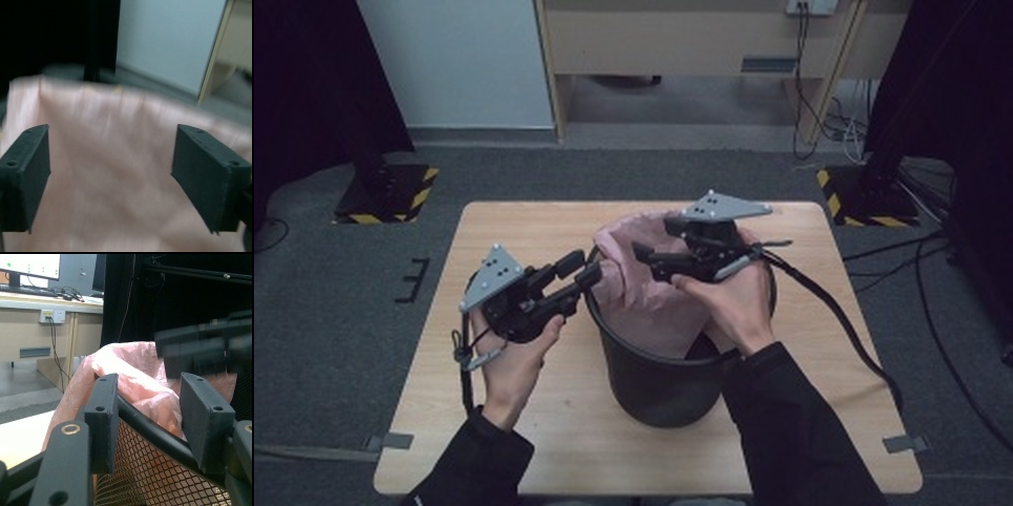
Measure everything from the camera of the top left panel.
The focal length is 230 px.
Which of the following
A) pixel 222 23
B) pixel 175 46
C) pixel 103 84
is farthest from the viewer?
pixel 103 84

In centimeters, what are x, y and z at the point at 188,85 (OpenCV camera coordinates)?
(42.6, -28.2, 166.7)

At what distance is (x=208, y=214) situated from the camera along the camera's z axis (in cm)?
8.3

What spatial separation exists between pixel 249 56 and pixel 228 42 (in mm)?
136

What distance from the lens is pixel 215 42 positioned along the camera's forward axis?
4.656 feet

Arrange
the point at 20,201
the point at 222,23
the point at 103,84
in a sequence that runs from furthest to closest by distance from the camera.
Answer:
the point at 103,84
the point at 222,23
the point at 20,201

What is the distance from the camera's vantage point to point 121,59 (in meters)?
1.92

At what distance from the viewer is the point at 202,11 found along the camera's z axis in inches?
53.82

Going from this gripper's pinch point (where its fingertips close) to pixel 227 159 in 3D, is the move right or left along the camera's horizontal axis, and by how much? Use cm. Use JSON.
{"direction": "right", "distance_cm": 4.0}

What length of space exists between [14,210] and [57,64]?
171.8 centimetres

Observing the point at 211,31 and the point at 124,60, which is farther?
the point at 124,60

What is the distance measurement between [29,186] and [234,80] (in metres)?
2.10

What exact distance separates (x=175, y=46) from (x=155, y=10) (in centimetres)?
26.9

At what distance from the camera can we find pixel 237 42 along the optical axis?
4.498ft

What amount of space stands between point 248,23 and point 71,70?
1170 mm

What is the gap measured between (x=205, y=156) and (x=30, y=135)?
0.224 ft

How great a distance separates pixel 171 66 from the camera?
1.67 m

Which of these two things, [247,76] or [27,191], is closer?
[27,191]

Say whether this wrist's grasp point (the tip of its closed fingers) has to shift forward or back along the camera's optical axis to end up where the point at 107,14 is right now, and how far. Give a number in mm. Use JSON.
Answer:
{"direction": "forward", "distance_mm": 1337}

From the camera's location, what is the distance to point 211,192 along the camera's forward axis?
0.268ft

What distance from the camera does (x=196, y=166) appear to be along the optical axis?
0.09 metres

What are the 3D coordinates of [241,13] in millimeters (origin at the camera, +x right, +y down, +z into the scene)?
(592, -590, 1283)

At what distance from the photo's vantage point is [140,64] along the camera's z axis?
1830mm

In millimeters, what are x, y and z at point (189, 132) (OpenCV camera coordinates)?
(26, 3, 102)

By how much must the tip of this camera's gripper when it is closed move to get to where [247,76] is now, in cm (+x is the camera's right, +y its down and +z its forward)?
(96.9, -40.8, 187.1)

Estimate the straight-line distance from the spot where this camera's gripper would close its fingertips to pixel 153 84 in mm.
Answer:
1752

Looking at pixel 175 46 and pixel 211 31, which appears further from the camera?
pixel 175 46
